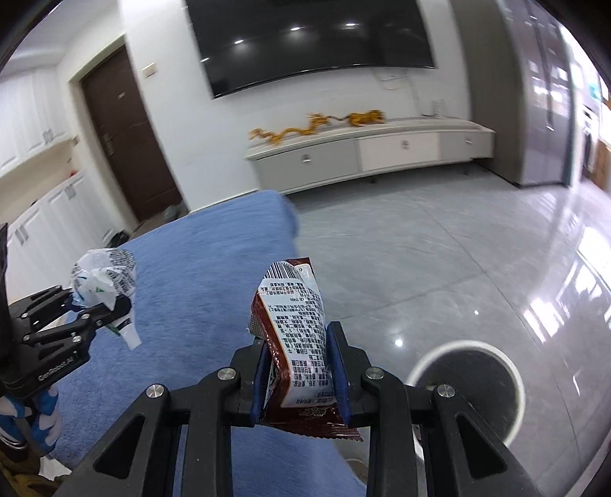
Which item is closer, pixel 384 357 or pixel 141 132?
pixel 384 357

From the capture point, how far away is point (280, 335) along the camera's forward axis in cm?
9.7

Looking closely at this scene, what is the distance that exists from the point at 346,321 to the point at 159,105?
67.14 inches

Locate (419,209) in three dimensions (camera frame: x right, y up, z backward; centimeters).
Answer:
(63.9, 22.6, -122.4)

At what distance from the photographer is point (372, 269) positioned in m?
0.937

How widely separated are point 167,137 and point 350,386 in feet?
5.846

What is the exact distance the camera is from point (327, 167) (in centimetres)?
135.1

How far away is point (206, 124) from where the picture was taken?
133.1cm

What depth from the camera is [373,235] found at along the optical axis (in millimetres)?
1117

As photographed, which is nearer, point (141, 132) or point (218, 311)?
point (218, 311)

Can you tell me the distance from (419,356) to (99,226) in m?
2.689

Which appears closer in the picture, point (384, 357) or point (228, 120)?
point (384, 357)

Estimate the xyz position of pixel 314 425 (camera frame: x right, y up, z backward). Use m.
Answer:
(0.005, -0.081, -0.088)

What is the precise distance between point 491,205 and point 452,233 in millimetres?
488

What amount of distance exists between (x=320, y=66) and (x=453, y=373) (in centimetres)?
161.5

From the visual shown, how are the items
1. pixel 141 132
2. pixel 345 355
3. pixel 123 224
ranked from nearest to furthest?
pixel 345 355, pixel 141 132, pixel 123 224

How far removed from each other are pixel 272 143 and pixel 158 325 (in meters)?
1.304

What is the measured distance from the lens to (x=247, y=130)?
1408mm

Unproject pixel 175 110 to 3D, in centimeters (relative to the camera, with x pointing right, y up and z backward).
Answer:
(-84.4, 94.0, -122.7)

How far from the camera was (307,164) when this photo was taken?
1323mm

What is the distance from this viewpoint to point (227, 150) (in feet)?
4.796

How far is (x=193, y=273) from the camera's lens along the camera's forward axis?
36.1cm

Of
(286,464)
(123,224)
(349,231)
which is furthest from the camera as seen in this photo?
(123,224)
